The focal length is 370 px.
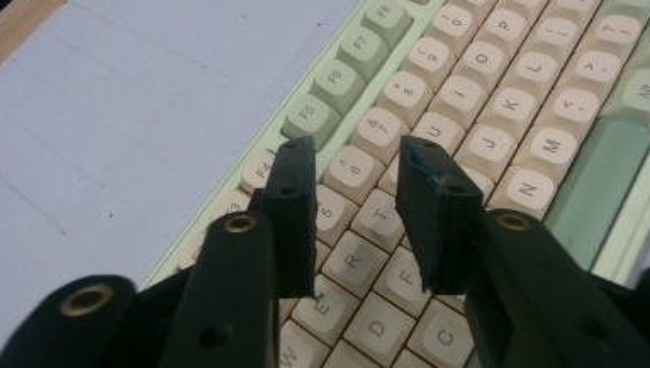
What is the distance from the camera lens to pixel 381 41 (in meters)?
0.153

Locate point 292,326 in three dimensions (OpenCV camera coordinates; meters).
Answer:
(-0.011, 0.047, 0.121)

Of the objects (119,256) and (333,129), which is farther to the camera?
(119,256)

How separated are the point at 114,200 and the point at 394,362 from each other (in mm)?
166

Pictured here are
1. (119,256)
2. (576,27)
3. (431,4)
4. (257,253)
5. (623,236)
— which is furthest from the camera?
(119,256)

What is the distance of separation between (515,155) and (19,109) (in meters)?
0.295

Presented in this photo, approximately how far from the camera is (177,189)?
0.193 m

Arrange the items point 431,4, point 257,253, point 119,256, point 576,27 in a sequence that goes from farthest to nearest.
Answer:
1. point 119,256
2. point 431,4
3. point 576,27
4. point 257,253

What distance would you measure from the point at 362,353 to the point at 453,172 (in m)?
0.067

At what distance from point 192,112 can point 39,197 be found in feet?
0.326

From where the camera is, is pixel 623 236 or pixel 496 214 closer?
pixel 496 214

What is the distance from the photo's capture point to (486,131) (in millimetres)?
133

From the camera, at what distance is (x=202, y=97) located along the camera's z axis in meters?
0.215

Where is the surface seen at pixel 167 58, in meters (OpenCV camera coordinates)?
(-0.099, -0.078, 0.235)

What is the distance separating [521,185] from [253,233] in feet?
0.313

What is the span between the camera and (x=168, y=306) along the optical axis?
6.8 cm

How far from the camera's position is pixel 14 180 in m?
0.223

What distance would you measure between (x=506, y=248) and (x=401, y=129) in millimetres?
79

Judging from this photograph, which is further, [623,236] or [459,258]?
[623,236]

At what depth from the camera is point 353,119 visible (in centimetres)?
14.8

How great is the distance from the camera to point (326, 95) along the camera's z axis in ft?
0.485

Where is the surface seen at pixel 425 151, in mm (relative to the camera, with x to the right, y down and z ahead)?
(27, -9, 98)

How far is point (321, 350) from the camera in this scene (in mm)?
119
